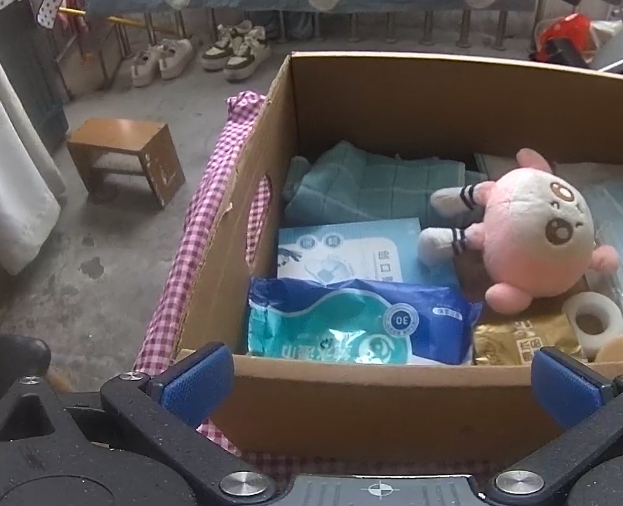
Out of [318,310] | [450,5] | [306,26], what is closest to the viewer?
[318,310]

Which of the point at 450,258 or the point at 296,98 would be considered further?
the point at 296,98

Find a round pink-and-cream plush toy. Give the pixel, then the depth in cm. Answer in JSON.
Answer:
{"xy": [530, 240], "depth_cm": 27.5}

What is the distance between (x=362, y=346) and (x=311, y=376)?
0.315 feet

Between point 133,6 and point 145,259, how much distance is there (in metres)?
1.184

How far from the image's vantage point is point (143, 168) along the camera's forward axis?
1.041 m

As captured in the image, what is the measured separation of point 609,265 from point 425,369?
0.713 ft

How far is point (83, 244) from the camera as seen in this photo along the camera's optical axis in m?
1.080

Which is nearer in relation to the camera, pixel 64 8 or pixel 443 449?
pixel 443 449

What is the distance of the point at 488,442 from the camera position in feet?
0.698

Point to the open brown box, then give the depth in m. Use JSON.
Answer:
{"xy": [381, 408], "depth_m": 0.190}

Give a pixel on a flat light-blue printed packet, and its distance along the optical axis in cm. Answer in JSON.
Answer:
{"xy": [350, 253], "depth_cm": 33.7}

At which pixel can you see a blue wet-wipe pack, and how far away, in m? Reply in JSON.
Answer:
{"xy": [355, 324], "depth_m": 0.276}

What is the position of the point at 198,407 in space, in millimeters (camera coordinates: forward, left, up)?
(118, 31, -41)

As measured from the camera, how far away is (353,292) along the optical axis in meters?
0.282

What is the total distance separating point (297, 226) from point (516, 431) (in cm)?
22.1

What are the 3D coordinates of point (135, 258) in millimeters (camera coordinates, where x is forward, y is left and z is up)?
(1026, 408, -14)

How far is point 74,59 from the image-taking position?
1639 millimetres

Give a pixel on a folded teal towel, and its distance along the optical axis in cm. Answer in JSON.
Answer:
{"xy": [369, 188], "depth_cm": 37.6}

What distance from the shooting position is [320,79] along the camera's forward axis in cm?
37.1

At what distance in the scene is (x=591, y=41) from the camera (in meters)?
1.137

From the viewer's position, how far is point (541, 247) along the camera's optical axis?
0.273m
